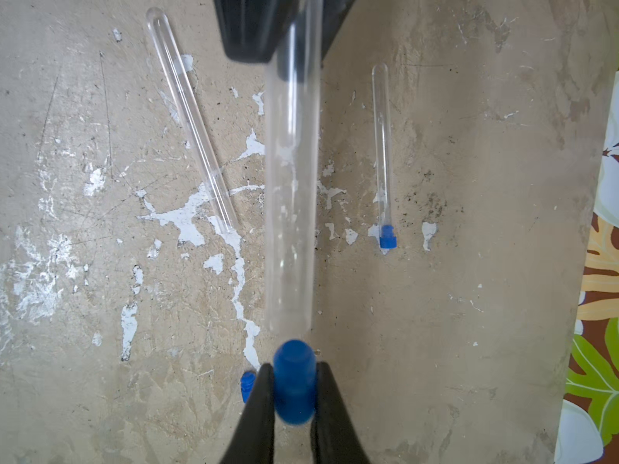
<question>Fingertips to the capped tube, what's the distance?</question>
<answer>about 22.0 centimeters</answer>
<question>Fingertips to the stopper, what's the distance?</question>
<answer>about 1.8 centimeters</answer>
